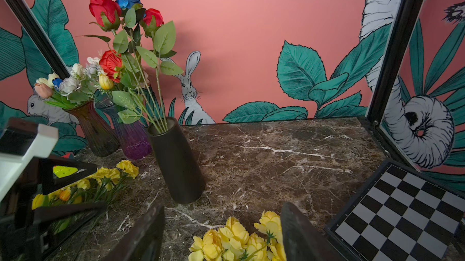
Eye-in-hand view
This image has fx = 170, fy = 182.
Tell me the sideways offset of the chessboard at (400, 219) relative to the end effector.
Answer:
325 mm right.
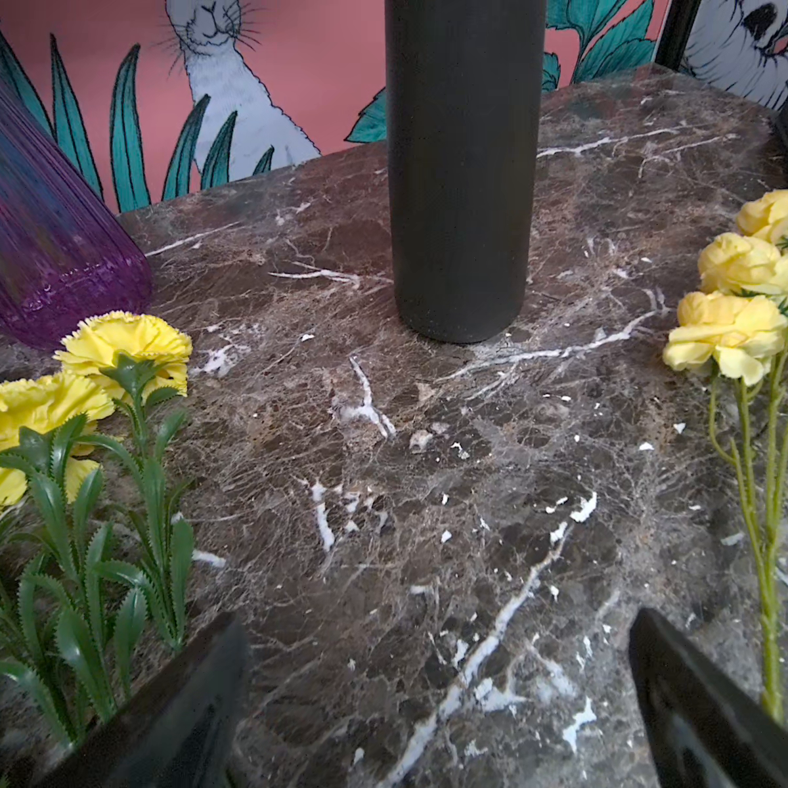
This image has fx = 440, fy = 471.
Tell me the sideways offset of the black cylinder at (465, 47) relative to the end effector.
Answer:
14 mm right.
